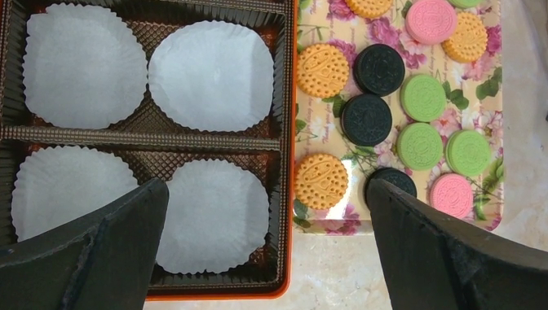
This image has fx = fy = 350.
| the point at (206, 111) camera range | 28.6 centimetres |
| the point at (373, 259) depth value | 32.3 centimetres |
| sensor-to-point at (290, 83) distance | 26.2 centimetres |
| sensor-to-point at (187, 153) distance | 28.1 centimetres |
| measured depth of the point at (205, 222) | 28.6 centimetres |
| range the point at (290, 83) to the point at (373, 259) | 17.8 centimetres |
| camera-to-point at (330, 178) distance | 30.1 centimetres |
